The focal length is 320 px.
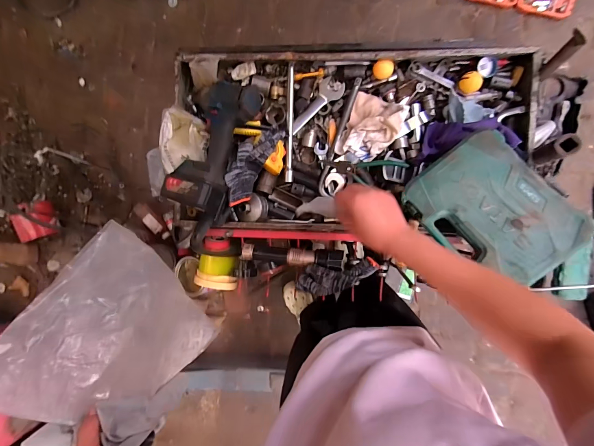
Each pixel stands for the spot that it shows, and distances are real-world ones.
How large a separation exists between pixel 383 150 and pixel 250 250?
332 millimetres

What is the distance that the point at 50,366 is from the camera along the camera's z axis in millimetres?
371

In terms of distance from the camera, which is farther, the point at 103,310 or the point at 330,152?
the point at 330,152

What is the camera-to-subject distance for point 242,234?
66.7 cm

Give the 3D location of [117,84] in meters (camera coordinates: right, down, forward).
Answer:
(-0.759, -0.585, 1.348)

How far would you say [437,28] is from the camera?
3.930ft

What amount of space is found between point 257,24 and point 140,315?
3.992ft

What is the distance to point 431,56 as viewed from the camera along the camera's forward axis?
1.922 feet

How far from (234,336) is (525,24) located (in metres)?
1.666

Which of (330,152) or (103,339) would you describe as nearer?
(103,339)

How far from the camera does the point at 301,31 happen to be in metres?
1.258

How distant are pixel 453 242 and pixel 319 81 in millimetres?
414

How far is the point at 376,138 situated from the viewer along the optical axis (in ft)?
2.056

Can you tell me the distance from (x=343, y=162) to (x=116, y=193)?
119.5cm

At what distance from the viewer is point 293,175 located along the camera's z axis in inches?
26.08

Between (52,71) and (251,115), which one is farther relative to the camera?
(52,71)

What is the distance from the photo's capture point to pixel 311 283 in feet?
2.165

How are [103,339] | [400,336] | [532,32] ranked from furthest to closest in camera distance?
[532,32] > [400,336] > [103,339]

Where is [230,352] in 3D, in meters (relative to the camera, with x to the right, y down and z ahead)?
(-0.295, 0.572, 1.414)

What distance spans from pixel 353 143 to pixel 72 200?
54.73 inches

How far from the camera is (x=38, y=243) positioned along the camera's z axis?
4.795ft

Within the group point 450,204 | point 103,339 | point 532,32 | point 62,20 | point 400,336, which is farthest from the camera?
point 62,20

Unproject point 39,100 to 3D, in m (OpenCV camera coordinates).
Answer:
(-1.096, -0.520, 1.358)
